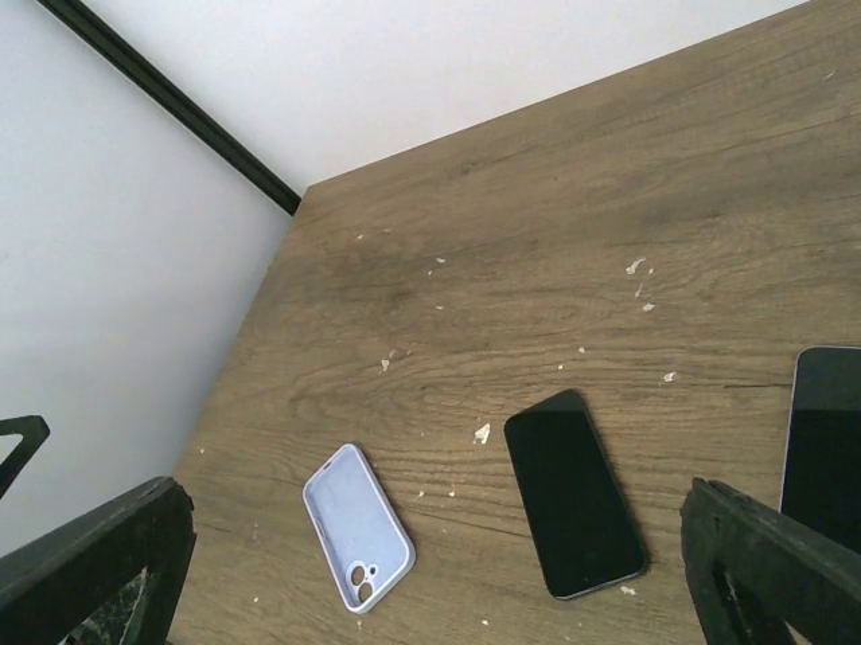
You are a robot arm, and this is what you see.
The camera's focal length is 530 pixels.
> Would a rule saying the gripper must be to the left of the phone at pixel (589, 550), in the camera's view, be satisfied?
yes
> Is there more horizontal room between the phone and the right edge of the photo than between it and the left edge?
no
